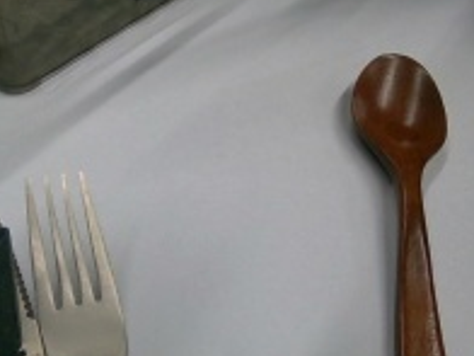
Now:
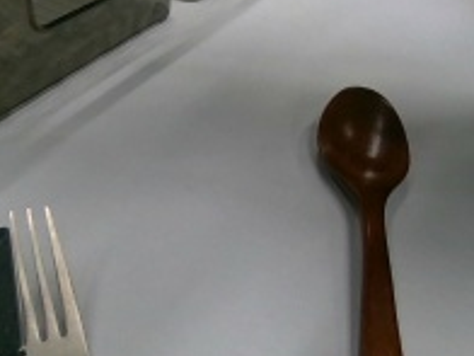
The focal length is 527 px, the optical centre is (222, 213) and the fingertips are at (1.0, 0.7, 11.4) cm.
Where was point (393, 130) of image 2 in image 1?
[430, 99]
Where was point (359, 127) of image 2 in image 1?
[394, 95]
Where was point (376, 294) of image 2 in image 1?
[413, 263]
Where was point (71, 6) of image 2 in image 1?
out of view
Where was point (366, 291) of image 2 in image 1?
[402, 261]
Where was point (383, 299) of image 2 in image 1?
[420, 268]
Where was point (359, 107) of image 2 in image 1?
[394, 75]
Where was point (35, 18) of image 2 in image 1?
out of view
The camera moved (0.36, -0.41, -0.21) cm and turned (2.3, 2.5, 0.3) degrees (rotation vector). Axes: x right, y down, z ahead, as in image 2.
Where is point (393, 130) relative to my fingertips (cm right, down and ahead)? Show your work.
In image 1: (430, 99)
Lens distortion: small
Corrected for the turn = (430, 99) rotated by (-2.3, -2.5, -0.3) degrees = (402, 122)
Shift in x = 402 − 393 = 9 px, too small to triangulate
Depth ≈ 23.4 cm
Right of the camera = (x − centre x) × depth / focal length = (393 − 222) × 23.4 / 527 = 7.6 cm
Down from the camera = (y − centre y) × depth / focal length = (130 − 213) × 23.4 / 527 = -3.7 cm
From the fingertips = (right, down, depth) − fingertips = (7.6, -3.7, 23.4) − (1.0, 0.7, 11.4) = (6.6, -4.4, 12.0) cm
Between the fingers? no
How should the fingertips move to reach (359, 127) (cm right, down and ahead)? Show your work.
In image 1: (394, 95)
Lens distortion: small
Corrected for the turn = (394, 95) rotated by (-2.3, -2.5, -0.3) degrees = (367, 118)
Shift in y = 118 − 127 = -9 px, too small to triangulate
Depth ≈ 23.1 cm
Right of the camera = (x − centre x) × depth / focal length = (359 − 222) × 23.1 / 527 = 6.0 cm
Down from the camera = (y − centre y) × depth / focal length = (127 − 213) × 23.1 / 527 = -3.8 cm
From the fingertips = (right, down, depth) − fingertips = (6.0, -3.8, 23.1) − (1.0, 0.7, 11.4) = (5.0, -4.5, 11.7) cm
Between the fingers? no
